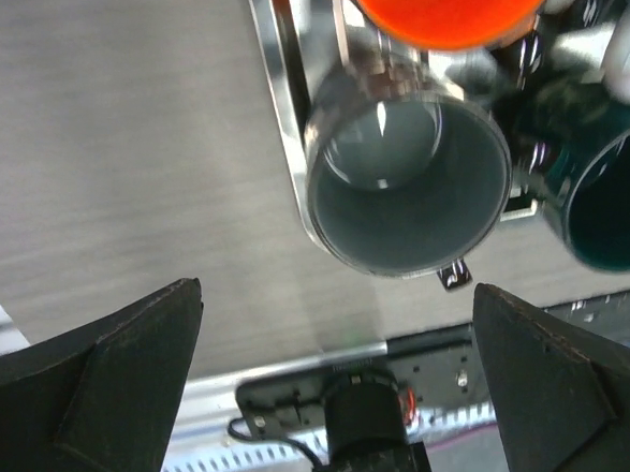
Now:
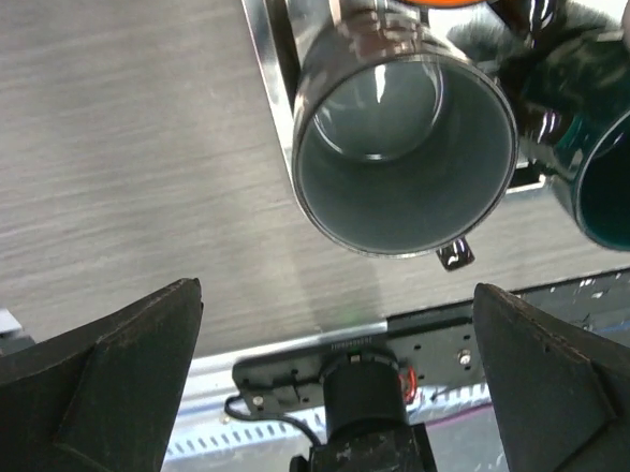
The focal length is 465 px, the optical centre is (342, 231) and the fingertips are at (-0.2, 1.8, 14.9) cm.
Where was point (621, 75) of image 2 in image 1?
[604, 113]
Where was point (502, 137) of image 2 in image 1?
[497, 167]
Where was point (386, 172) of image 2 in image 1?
[391, 198]
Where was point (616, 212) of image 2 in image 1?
[603, 237]
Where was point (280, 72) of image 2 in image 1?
[292, 107]
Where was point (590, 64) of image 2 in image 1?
[575, 103]
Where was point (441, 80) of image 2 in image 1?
[440, 116]
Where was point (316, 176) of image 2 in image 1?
[327, 202]
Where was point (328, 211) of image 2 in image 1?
[338, 234]
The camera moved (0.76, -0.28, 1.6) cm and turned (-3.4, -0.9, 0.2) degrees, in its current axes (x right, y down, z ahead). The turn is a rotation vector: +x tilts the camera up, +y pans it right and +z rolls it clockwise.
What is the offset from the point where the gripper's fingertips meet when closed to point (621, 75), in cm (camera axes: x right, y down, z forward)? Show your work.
Match in image 1: (604, 113)
Lens distortion: small
Corrected for the turn = (604, 113) rotated by (3.4, 0.9, -0.2) degrees = (618, 81)
Shift in y = 81 - 75 = 6 px, too small to triangulate
Depth: about 19.4 cm
Right of the camera: about 11.8 cm
Down from the camera: about -6.6 cm
From the fingertips = (right, down, depth) - fingertips = (11.8, -6.6, 19.4) - (-0.2, 1.8, 14.9) = (12.0, -8.4, 4.5) cm
Between the fingers? no
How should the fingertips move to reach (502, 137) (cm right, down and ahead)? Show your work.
Match in image 1: (497, 167)
Lens distortion: small
Corrected for the turn = (497, 167) rotated by (3.4, 0.9, -0.2) degrees = (506, 138)
Shift in x = 506 - 502 = 4 px, too small to triangulate
Depth: about 18.7 cm
Right of the camera = (x - centre x) * depth / focal length = (502 - 342) * 18.7 / 465 = 6.4 cm
Down from the camera = (y - centre y) * depth / focal length = (137 - 231) * 18.7 / 465 = -3.8 cm
From the fingertips = (right, down, depth) - fingertips = (6.4, -3.8, 18.7) - (-0.2, 1.8, 14.9) = (6.6, -5.6, 3.8) cm
Between the fingers? no
